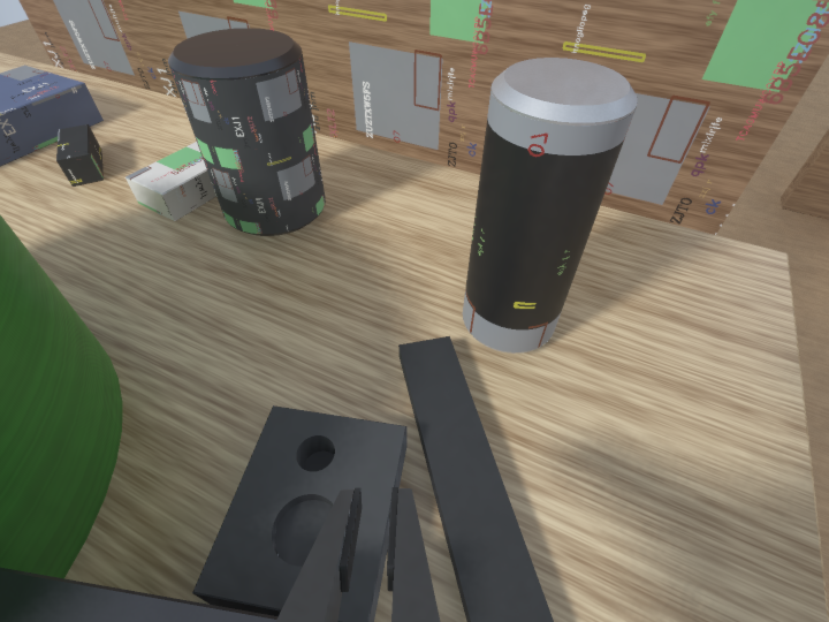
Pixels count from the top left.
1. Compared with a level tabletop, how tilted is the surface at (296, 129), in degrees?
~90 deg
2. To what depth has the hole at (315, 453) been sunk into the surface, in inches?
~0.6 inches
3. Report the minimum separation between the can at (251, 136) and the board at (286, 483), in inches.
~5.8 inches
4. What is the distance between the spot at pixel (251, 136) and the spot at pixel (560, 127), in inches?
~7.2 inches
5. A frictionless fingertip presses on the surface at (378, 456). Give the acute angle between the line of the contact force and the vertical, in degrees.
~0 deg
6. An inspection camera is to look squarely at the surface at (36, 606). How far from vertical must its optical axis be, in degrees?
~0 deg
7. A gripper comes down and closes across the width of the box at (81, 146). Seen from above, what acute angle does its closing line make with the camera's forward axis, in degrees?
~64 deg
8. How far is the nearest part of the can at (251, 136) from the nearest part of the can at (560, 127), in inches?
~5.1 inches
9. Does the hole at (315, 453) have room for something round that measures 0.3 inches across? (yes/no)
yes
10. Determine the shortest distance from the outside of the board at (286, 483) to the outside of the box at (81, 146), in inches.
~11.2 inches
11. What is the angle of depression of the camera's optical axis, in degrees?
~47 deg
